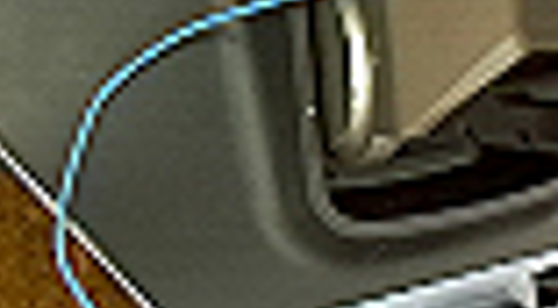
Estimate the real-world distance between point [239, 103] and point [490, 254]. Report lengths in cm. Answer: about 21 centimetres
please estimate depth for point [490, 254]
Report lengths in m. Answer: about 0.46 metres
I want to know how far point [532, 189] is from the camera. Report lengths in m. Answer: about 0.44 metres
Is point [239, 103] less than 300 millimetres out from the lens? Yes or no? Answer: no
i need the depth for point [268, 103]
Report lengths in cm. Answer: about 39 centimetres
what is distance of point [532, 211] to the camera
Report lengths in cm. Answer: about 47 centimetres
